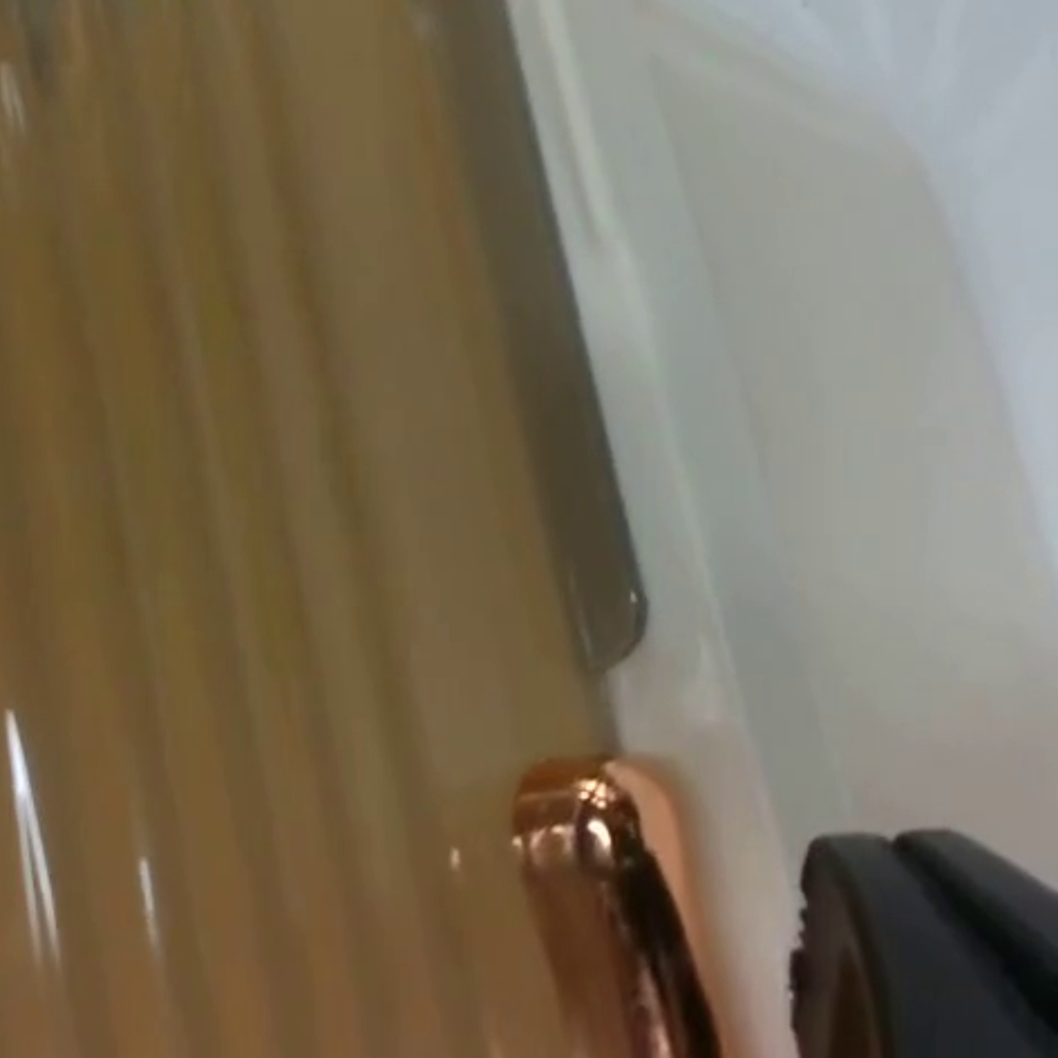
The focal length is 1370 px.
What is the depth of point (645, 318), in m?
0.133
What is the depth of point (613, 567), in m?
0.131
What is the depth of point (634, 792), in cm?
12.2
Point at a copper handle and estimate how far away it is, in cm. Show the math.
Position in the image: (602, 902)
Edge pixels: (542, 937), (677, 904)
Apparent size = √((677 - 542)² + (937 - 904)²) = 139 px
Actual size ≈ 1.3 cm
Distance = focal length · actual size / apparent size = 1370 · 1.3 / 139 = 12.8 cm
